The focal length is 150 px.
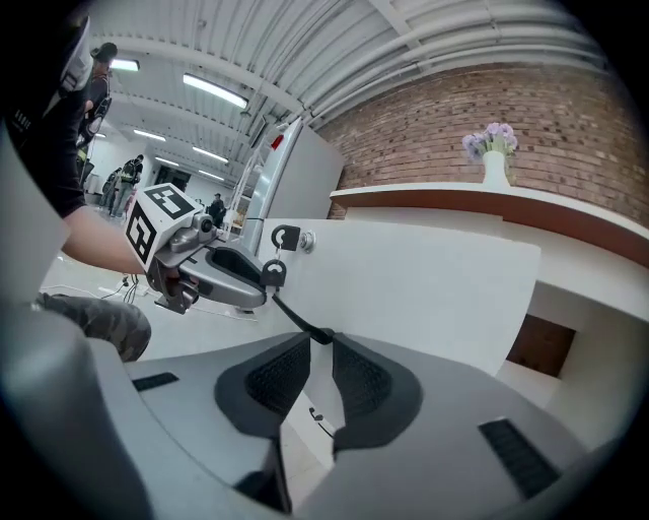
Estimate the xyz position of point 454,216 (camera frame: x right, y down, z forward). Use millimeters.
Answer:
(217, -68, 205)

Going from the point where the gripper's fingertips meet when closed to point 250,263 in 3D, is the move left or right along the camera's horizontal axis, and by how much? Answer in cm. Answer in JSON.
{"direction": "left", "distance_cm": 9.1}

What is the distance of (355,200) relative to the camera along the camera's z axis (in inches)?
13.27

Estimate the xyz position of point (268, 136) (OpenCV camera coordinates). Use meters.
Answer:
(-1.202, -2.622, 2.714)

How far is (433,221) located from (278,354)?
29.1 cm

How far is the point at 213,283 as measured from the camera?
145 millimetres

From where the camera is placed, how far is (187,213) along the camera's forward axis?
159 mm

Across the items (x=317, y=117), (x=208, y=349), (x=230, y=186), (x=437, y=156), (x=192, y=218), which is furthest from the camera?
(x=230, y=186)

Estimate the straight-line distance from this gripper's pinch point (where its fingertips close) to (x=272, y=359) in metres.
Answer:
0.045

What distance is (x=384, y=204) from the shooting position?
0.982 ft

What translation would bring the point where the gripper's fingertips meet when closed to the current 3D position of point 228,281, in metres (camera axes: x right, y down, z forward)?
(-0.100, -0.026, 0.049)

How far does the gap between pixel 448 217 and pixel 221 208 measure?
17.971 ft

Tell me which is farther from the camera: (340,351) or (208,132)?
(208,132)

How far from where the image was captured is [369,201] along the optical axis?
315 mm

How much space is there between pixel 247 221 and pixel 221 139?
4675mm

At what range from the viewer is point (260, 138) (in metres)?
2.855

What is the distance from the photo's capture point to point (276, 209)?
103.0 centimetres

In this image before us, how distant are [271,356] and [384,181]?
1.235 metres

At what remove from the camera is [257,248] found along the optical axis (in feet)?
3.319

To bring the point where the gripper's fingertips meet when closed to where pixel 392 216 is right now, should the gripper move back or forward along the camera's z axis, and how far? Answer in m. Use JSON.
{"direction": "forward", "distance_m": 0.187}

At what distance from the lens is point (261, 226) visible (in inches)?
39.14

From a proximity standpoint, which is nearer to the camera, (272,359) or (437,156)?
(272,359)

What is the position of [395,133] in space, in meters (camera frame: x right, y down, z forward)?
(0.601, -1.034, 1.004)

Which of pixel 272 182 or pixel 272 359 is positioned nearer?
pixel 272 359

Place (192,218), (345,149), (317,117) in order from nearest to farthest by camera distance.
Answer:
(192,218) → (345,149) → (317,117)

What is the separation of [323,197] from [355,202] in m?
0.998

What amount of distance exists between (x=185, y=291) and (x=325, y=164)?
1340 mm
